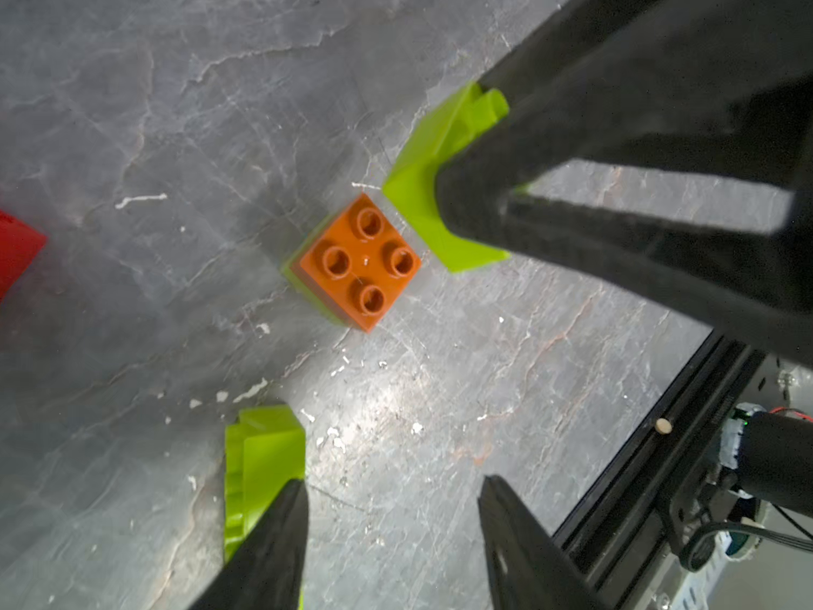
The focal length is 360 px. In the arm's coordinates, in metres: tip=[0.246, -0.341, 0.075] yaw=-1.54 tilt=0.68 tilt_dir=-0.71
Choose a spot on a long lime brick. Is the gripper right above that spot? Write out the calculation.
Long lime brick: at (265, 455)
Going straight down, the gripper lands at: (318, 429)
Error right in the image ≈ -0.027 m
Error up in the image ≈ 0.006 m, after correcting for the viewing angle (in raw pixels, the point is below the landing spot)
Image right, in the arm's axes = (cos(yaw), sin(yaw)) = (cos(-1.54), sin(-1.54)) = (0.031, -1.000)
Image up, in the arm's axes = (-sin(yaw), cos(yaw)) = (1.000, 0.031)
Move = error right · image right + error up · image up = -0.027 · (0.031, -1.000) + 0.006 · (1.000, 0.031) = (0.005, 0.027) m
Target = tip + move = (0.246, -0.341) + (0.005, 0.027) = (0.251, -0.314) m
Length of the move = √(0.005² + 0.027²) = 0.027 m
Lined up (within 0.02 m)? 0.027 ≥ 0.02, so no
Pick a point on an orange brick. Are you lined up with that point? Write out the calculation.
Orange brick: at (361, 260)
Going straight down, the gripper lands at: (318, 429)
Error right in the image ≈ 0.001 m
Error up in the image ≈ 0.063 m
Image right, in the arm's axes = (cos(yaw), sin(yaw)) = (cos(-1.54), sin(-1.54)) = (0.031, -1.000)
Image up, in the arm's axes = (-sin(yaw), cos(yaw)) = (1.000, 0.031)
Move = error right · image right + error up · image up = 0.001 · (0.031, -1.000) + 0.063 · (1.000, 0.031) = (0.063, 0.001) m
Target = tip + move = (0.246, -0.341) + (0.063, 0.001) = (0.309, -0.340) m
Length of the move = √(0.063² + 0.001²) = 0.063 m
Lined up (within 0.02 m)? 0.063 ≥ 0.02, so no
